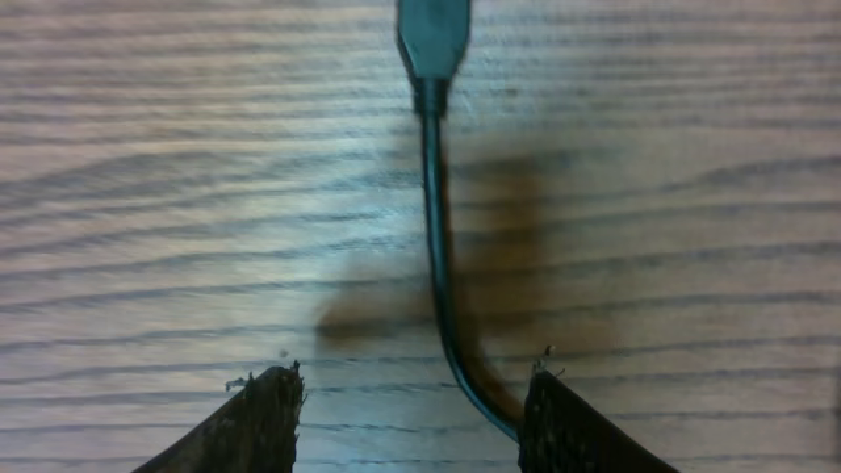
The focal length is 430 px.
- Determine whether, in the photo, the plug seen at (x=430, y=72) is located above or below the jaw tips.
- Above.
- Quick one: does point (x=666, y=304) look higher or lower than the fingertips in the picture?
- Higher.
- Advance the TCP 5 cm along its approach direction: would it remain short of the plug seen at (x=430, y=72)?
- No.
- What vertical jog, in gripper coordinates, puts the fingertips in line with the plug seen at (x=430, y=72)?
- Up by 6.4 cm.
